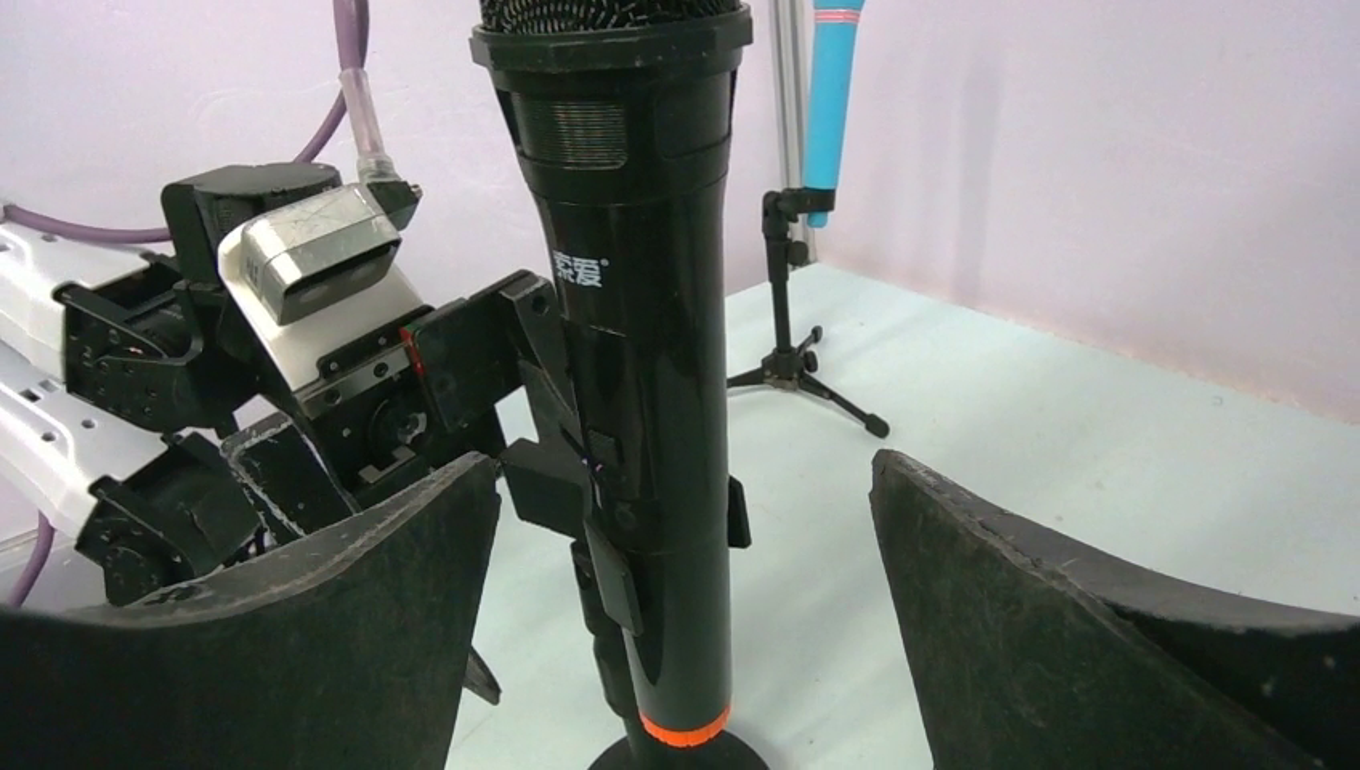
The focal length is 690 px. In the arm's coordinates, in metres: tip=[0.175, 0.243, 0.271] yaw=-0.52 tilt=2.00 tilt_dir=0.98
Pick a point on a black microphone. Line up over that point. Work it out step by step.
Black microphone: pixel (611, 68)
Spot straight below the gripper: (683, 467)
Error right in the image ≈ 0.001 m
Error up in the image ≈ -0.003 m
Image right, in the arm's axes = (cos(yaw), sin(yaw)) = (cos(-0.52), sin(-0.52)) = (0.868, -0.497)
Image up, in the arm's axes = (-sin(yaw), cos(yaw)) = (0.497, 0.868)
Move = error right × image right + error up × image up = 0.001 × (0.868, -0.497) + (-0.003) × (0.497, 0.868) = (-0.001, -0.003) m
Goal = tip + move = (0.175, 0.243) + (-0.001, -0.003) = (0.174, 0.240) m
Length of the move = √((-0.001)² + (-0.003)²) = 0.003 m
Lined up already (within 0.02 m)? 0.003 < 0.02, so yes
